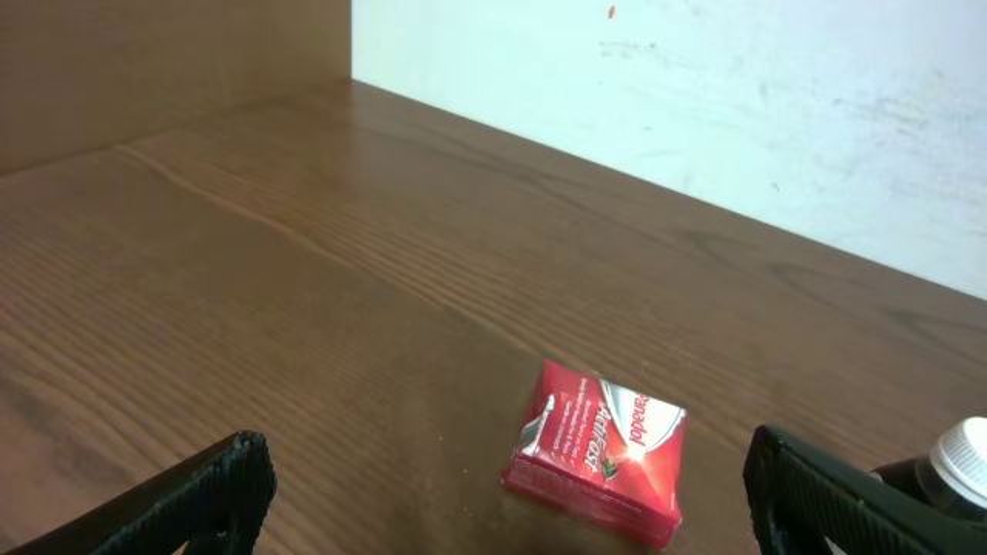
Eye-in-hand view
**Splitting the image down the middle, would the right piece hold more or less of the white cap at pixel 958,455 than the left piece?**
More

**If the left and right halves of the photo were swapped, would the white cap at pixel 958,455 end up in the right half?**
No

